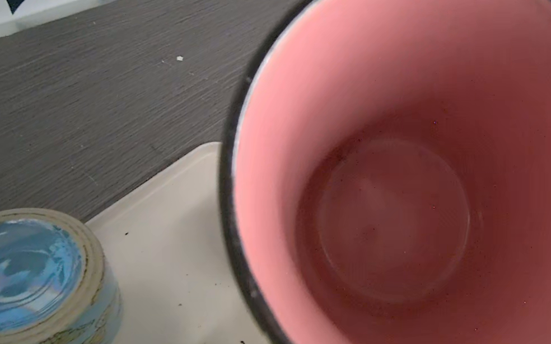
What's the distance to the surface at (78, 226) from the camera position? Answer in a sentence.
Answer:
It's 295 mm away.
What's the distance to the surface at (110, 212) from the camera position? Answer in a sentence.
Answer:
It's 409 mm away.
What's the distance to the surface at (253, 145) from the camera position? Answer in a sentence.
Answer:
It's 74 mm away.
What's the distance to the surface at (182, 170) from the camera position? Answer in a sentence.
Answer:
It's 449 mm away.
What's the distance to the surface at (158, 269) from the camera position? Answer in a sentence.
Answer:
It's 396 mm away.
